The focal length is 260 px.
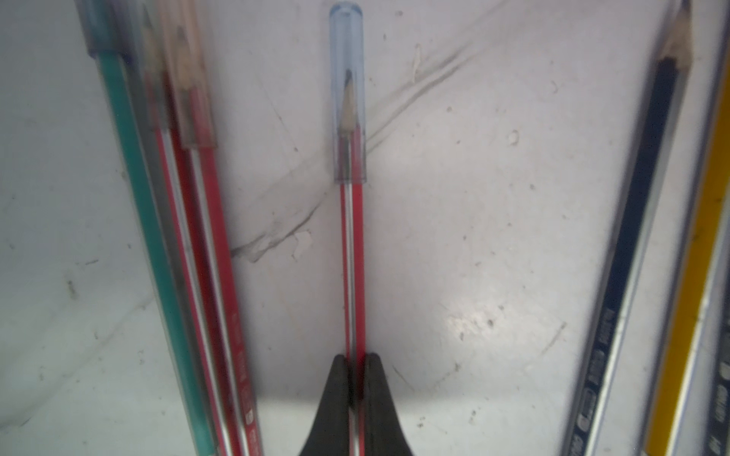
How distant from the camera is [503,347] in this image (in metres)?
0.09

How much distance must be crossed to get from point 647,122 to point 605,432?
103mm

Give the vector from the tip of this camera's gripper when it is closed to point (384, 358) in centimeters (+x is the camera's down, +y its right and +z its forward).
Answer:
(-0.3, 1.0, 0.2)

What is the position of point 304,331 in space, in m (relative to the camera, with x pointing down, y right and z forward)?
(0.038, -0.021, 0.098)

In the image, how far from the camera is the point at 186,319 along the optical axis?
3.81 inches

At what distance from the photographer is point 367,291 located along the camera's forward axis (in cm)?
9.3

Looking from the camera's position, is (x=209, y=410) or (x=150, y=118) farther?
(x=209, y=410)

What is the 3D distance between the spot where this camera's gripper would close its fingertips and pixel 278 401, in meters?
0.04

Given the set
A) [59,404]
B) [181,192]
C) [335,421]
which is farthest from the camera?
[59,404]

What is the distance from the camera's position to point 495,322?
0.09 metres

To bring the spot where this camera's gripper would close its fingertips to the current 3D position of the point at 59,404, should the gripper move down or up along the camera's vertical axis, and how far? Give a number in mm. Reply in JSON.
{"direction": "down", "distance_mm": 23}

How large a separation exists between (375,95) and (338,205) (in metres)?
0.04

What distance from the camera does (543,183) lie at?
83 mm

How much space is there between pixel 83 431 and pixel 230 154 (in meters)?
0.14

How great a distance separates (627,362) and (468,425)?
0.06 meters

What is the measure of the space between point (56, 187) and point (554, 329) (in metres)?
0.19

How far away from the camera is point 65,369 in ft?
0.35

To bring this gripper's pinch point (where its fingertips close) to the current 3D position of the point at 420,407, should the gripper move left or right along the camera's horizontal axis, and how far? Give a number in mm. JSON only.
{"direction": "right", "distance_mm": 24}

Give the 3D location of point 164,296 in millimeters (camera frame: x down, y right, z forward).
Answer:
(25, -71, 94)

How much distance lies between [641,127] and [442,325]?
0.09m

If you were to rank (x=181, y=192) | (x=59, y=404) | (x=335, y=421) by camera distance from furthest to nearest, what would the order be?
(x=59, y=404) → (x=181, y=192) → (x=335, y=421)

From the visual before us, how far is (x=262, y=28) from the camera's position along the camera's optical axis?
0.08 metres

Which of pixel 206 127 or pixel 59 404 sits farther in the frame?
pixel 59 404

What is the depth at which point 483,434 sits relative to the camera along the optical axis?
9.9 cm

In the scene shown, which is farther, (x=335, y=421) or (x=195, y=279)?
(x=195, y=279)

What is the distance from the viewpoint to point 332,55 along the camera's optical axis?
0.08 m

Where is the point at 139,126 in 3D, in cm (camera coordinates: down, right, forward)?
(-3.1, -7.3, 8.6)
